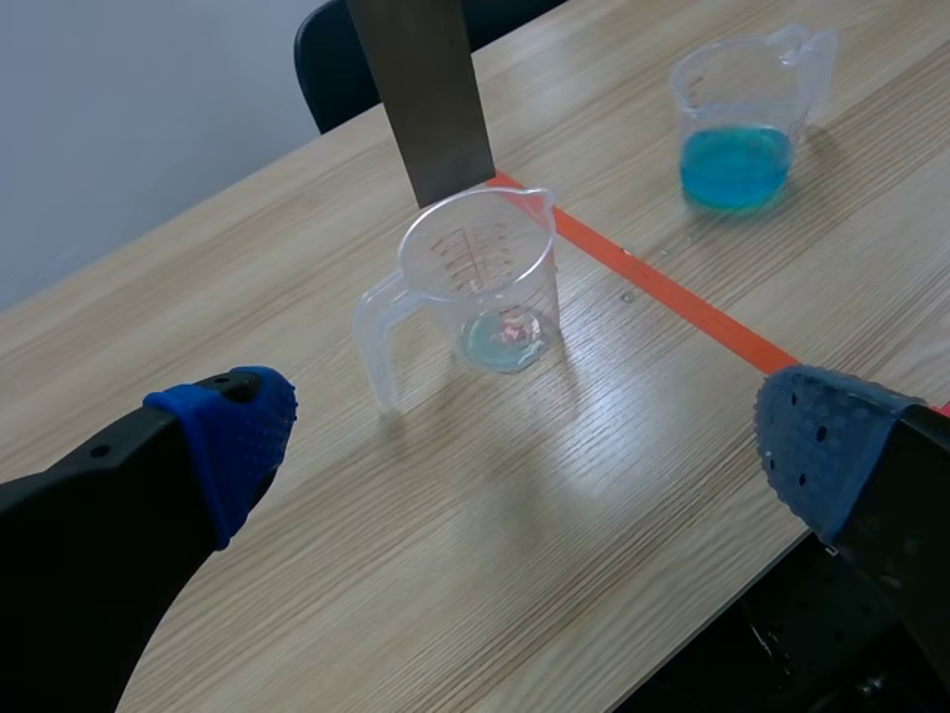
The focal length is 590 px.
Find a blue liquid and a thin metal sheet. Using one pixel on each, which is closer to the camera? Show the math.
Blue liquid: pixel (734, 167), depth ≈ 40.3 cm
Thin metal sheet: pixel (413, 40), depth ≈ 34.3 cm
Compare the depths: 34.3 < 40.3
Closer to the camera: thin metal sheet
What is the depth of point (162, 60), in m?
0.986
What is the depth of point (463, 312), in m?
0.322
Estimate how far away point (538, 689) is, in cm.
26.9
